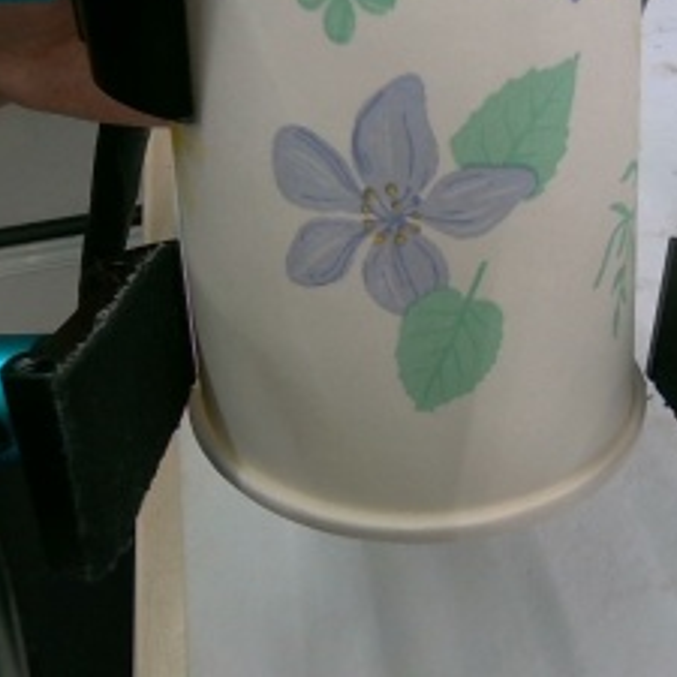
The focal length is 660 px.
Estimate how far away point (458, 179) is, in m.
0.07
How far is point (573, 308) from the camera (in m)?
0.08
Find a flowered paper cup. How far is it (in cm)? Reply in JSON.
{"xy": [407, 166], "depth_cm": 7.3}
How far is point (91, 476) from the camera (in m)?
0.08
